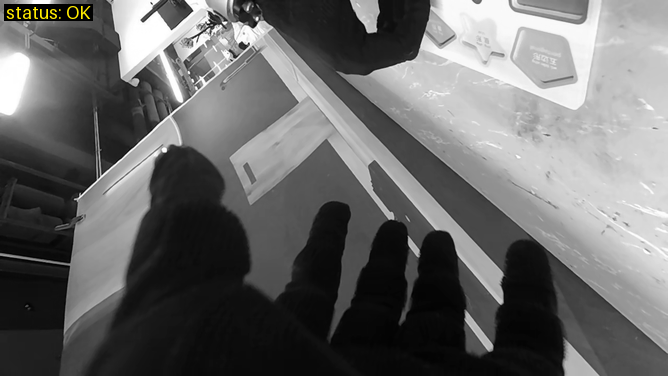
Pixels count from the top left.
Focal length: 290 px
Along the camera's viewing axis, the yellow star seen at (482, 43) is 23 centimetres out.
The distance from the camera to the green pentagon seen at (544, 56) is 19 centimetres.
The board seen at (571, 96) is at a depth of 20 centimetres.
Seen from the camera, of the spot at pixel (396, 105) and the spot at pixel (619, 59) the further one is the spot at pixel (396, 105).
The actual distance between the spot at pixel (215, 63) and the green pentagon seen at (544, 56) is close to 440 centimetres.
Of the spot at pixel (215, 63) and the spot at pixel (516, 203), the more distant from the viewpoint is the spot at pixel (215, 63).
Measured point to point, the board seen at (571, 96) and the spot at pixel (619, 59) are 4 centimetres apart.
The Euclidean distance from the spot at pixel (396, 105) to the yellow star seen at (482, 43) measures 34 centimetres.
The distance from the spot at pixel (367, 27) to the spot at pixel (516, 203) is 34 centimetres.
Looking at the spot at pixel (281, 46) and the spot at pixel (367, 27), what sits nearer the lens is the spot at pixel (367, 27).
